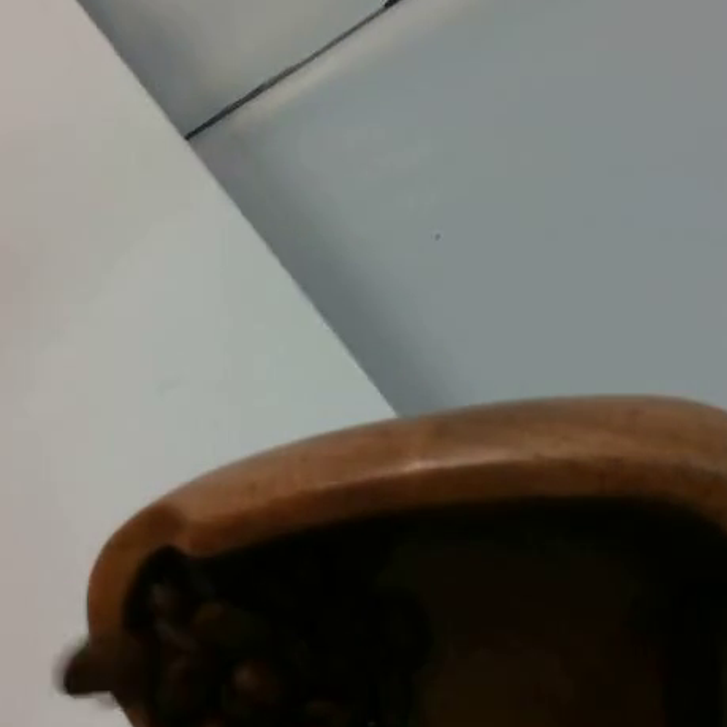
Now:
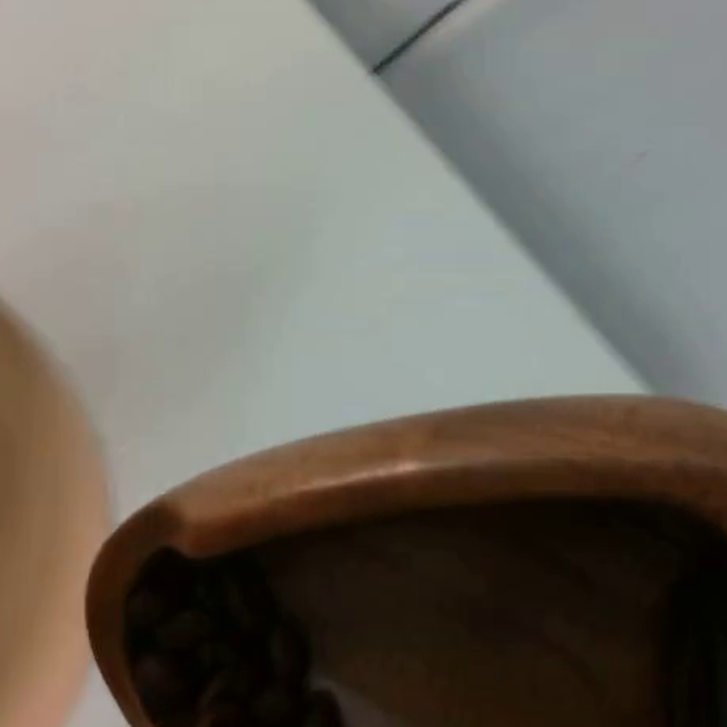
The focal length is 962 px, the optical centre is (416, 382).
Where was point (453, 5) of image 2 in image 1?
[267, 88]
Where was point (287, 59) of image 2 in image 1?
[101, 122]
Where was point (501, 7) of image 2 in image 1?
[312, 95]
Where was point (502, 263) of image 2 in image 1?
[306, 330]
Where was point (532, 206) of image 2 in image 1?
[334, 278]
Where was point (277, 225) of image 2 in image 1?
[85, 282]
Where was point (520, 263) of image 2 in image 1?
[322, 331]
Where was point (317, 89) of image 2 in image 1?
[130, 153]
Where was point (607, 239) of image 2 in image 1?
[402, 313]
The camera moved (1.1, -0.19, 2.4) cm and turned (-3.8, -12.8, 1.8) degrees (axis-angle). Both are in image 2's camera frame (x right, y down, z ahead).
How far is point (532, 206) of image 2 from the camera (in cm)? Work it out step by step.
Match in image 1: (334, 278)
Lens distortion: small
Without the rotation = (334, 278) rotated by (3.8, 12.8, -1.8) degrees = (546, 211)
Parallax in x = 546 - 532 = 14 px
Pixels from centre = 546 - 416 = 130 px
Depth = (focal length * move right - pixels from centre * move ahead) / parallax = (962 * 1.1 - 130 * 2.4) / 14 = (1058.2 - 312) / 14 = 746.2 / 14 = 53.3 cm
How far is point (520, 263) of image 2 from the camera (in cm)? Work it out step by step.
Match in image 1: (322, 331)
Lens distortion: small
Without the rotation = (322, 331) rotated by (3.8, 12.8, -1.8) degrees = (535, 266)
Parallax in x = 535 - 520 = 15 px
Pixels from centre = 535 - 416 = 119 px
Depth = (focal length * move right - pixels from centre * move ahead) / parallax = (962 * 1.1 - 119 * 2.4) / 15 = (1058.2 - 285.6) / 15 = 772.6 / 15 = 51.5 cm
